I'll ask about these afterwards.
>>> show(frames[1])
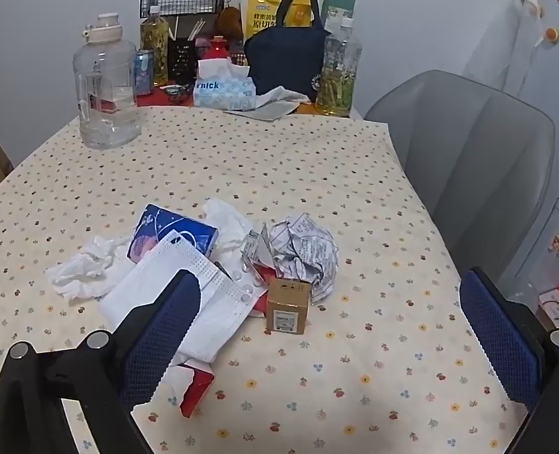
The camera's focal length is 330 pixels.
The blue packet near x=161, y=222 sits 27.1 cm from the camera.
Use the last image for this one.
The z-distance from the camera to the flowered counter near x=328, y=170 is 50.1 cm.
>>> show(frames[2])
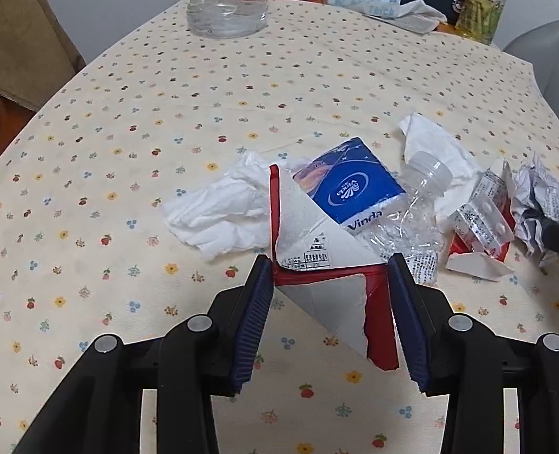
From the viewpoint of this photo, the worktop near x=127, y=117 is 27.2 cm away.
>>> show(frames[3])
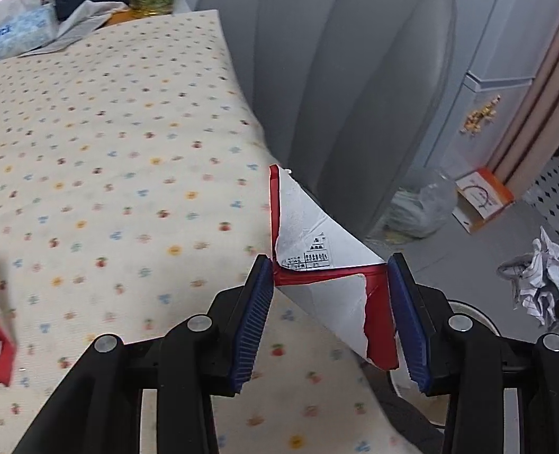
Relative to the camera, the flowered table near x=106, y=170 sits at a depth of 23.9 cm.
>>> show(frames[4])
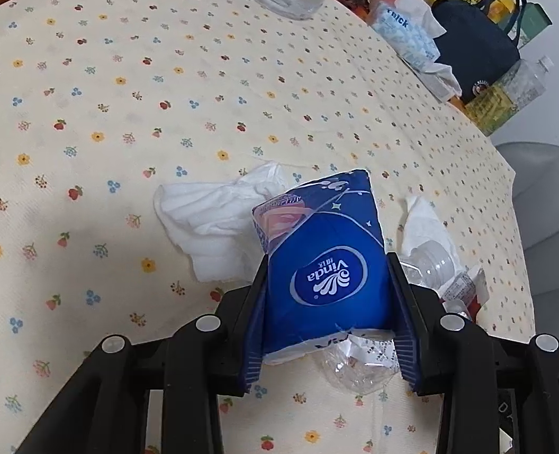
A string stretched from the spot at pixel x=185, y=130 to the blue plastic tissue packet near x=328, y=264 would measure 14.0 cm.
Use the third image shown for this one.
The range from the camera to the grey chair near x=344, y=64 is 46.0 cm.
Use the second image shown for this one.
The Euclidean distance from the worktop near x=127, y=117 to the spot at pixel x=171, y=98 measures 4.9 cm.
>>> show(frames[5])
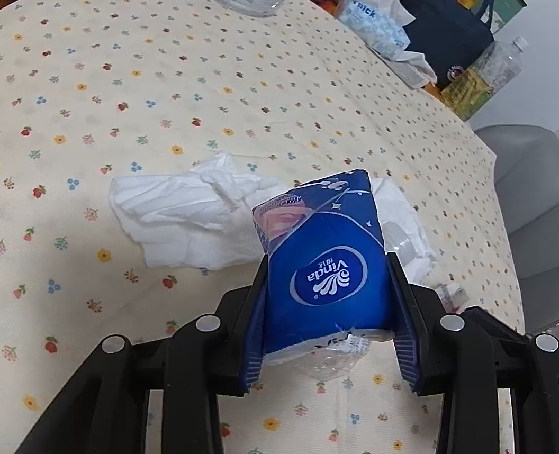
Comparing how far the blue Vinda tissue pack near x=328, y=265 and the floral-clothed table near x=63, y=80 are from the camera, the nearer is the blue Vinda tissue pack.
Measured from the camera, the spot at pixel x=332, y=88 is 34.6 cm away.
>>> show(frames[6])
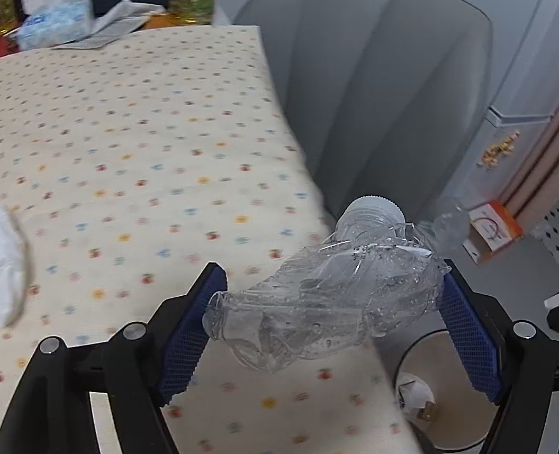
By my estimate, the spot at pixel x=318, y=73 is 53.4 cm from the camera.
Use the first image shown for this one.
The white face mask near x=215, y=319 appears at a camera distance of 24.2 cm.
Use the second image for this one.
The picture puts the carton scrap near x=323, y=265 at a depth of 12.2 cm.
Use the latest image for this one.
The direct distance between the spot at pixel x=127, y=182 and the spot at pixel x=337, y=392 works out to 21.8 cm.
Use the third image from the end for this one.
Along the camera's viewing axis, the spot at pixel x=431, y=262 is 18.9 cm out.
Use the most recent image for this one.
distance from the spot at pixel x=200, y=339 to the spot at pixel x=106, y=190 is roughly 19.3 cm
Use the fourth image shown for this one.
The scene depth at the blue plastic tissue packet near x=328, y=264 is 10.2 cm.
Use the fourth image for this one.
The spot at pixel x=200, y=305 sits 15.4 cm from the camera.
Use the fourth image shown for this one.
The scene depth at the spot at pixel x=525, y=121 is 86.2 cm.
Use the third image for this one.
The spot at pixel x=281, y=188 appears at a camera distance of 12.8 cm.
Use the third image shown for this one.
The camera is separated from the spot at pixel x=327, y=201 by 58.9 cm.
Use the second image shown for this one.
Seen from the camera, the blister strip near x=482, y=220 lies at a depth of 17.4 cm.
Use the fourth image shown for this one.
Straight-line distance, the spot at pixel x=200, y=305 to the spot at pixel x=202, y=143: 10.1 cm.
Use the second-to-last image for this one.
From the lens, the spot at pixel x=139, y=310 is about 14.7 cm away.
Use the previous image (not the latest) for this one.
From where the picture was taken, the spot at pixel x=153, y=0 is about 26.7 cm away.
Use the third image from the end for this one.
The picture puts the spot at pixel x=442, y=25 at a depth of 51.7 cm.
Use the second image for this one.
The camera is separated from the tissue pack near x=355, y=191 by 16.8 cm.
